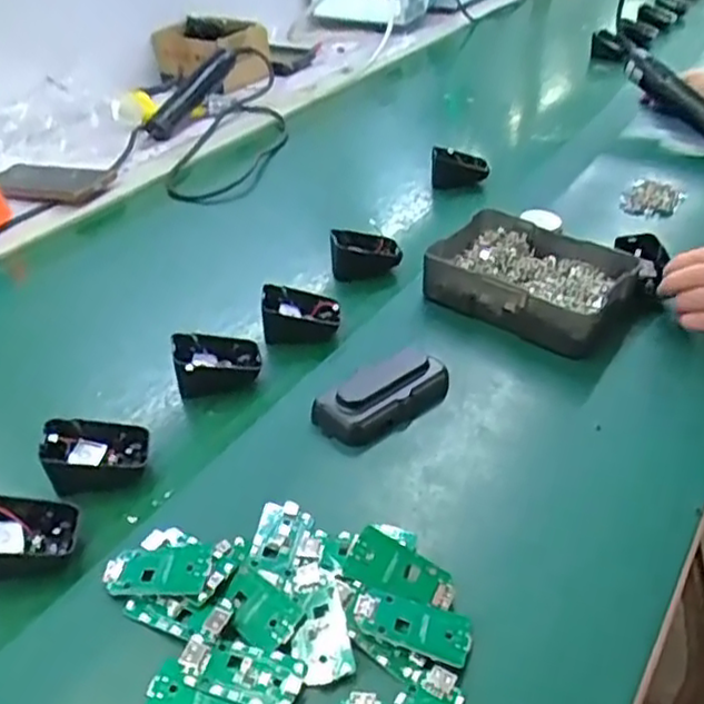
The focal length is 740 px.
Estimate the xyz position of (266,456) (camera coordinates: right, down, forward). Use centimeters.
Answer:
(-6.1, 7.4, 52.4)

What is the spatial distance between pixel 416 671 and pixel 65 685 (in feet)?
0.608

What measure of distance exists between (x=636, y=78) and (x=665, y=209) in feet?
1.062

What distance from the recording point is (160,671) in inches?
15.25

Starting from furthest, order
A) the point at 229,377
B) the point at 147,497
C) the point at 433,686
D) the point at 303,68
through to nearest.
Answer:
the point at 303,68, the point at 229,377, the point at 147,497, the point at 433,686

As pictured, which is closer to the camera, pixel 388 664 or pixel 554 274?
pixel 388 664

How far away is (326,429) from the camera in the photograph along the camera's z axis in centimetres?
53.6

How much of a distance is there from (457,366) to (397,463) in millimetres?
121

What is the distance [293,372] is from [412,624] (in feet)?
0.924

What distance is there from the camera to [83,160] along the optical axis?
97.7 cm

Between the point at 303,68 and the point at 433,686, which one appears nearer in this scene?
the point at 433,686

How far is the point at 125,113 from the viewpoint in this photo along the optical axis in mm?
1027

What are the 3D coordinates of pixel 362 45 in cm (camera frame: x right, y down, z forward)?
(1.9, -59.1, 143.0)

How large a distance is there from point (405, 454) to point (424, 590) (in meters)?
0.118

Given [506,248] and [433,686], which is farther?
[506,248]

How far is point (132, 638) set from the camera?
406mm

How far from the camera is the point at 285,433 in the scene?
53.9 cm

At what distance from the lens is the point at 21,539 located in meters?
0.451

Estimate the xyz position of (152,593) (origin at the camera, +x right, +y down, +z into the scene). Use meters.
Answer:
(-0.114, 0.138, 0.421)

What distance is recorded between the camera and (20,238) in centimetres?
83.8

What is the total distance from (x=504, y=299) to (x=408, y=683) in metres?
0.336

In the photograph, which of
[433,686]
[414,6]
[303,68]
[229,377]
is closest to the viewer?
[433,686]

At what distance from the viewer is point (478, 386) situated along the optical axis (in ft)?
1.912
